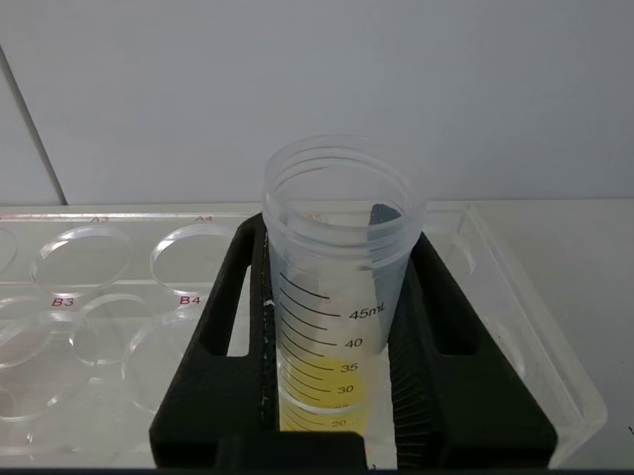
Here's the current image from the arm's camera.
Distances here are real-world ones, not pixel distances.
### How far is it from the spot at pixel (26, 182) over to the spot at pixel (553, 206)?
Roughly 33.0 centimeters.

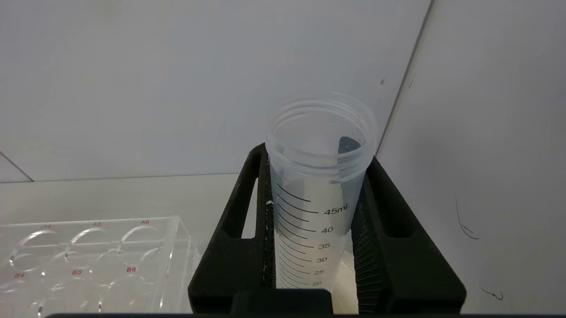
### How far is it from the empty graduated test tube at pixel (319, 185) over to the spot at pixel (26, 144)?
Roughly 33.5 centimeters.

